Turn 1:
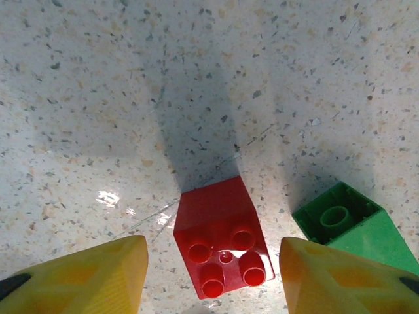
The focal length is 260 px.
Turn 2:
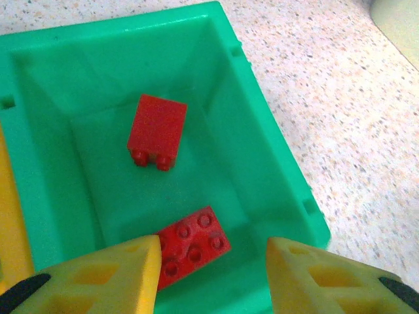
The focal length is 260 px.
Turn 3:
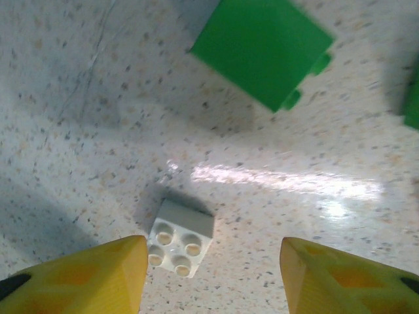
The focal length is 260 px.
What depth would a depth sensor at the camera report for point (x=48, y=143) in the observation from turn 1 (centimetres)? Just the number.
12.1
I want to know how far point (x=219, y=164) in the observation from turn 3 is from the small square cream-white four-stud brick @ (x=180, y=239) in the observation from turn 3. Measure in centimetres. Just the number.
4.5
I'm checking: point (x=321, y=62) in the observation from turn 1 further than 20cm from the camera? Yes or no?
no
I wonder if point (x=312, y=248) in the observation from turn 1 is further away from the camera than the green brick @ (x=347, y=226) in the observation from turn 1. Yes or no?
no
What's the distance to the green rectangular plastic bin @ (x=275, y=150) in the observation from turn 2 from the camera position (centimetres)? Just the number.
12.8
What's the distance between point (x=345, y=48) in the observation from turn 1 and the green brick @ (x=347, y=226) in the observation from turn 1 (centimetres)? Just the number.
7.9
